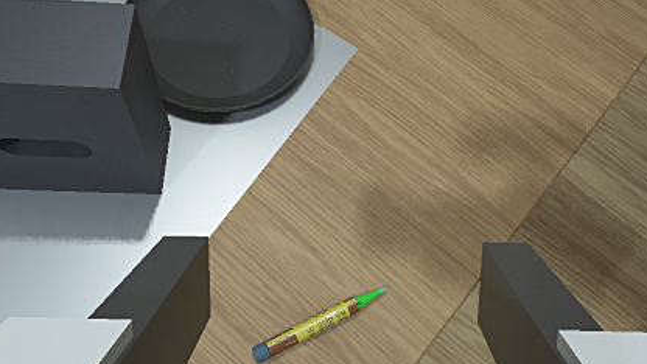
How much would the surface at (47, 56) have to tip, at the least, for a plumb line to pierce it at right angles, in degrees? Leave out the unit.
0

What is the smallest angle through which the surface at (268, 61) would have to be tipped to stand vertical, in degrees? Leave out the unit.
90

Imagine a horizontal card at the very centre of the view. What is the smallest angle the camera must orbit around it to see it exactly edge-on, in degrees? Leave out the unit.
66

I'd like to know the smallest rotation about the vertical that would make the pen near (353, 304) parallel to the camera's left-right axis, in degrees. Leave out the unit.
27

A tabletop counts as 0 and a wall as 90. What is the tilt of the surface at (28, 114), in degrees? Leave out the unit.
90

